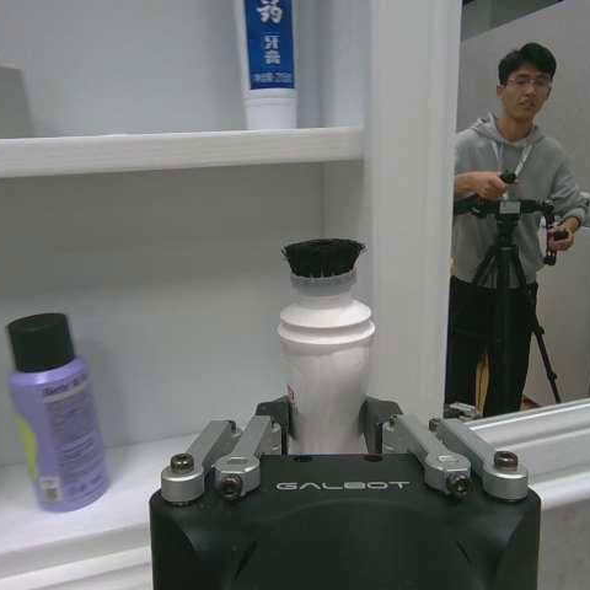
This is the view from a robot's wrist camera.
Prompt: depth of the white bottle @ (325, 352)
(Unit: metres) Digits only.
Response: 0.190

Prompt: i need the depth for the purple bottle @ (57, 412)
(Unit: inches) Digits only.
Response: 11.2

